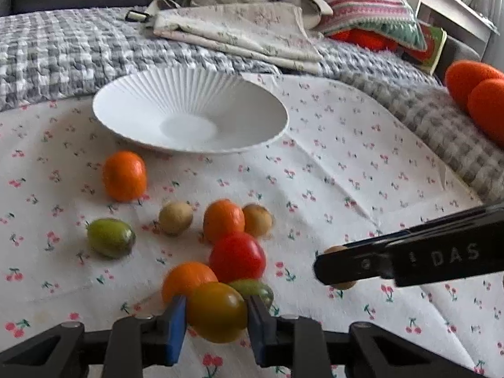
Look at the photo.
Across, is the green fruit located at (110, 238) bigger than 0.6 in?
yes
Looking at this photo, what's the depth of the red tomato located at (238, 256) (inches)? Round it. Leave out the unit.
9
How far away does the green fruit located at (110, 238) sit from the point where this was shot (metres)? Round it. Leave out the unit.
0.23
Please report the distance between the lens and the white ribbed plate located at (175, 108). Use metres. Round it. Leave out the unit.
0.40
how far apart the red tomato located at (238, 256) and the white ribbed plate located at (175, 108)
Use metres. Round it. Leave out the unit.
0.25
